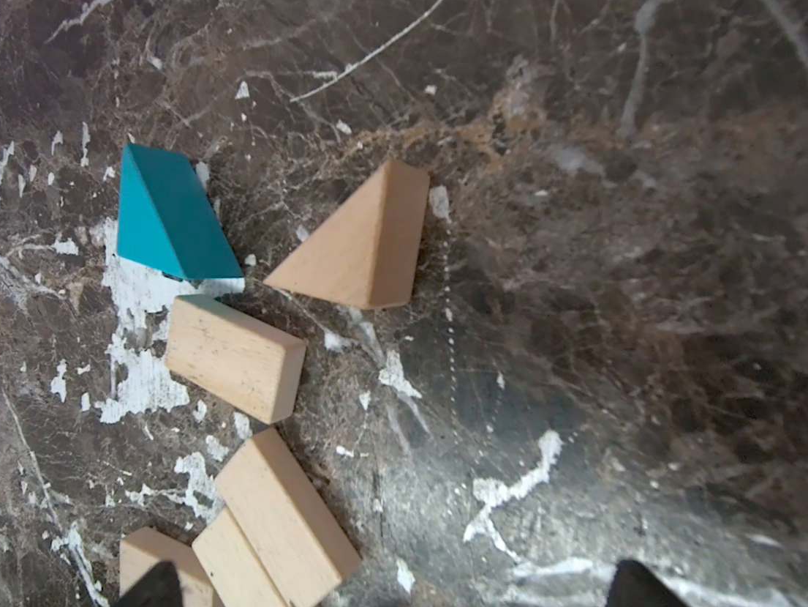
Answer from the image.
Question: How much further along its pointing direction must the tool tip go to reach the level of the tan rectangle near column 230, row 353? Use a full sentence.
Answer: The approach depth from the fingertips to the tan rectangle near column 230, row 353 is about 98 mm.

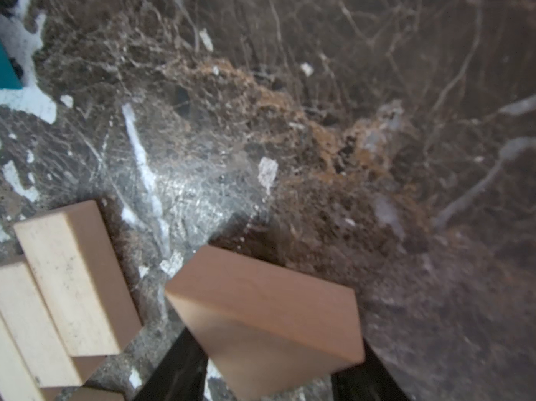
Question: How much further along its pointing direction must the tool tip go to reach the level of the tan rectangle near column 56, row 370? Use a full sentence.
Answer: The approach depth from the fingertips to the tan rectangle near column 56, row 370 is about 5 mm.

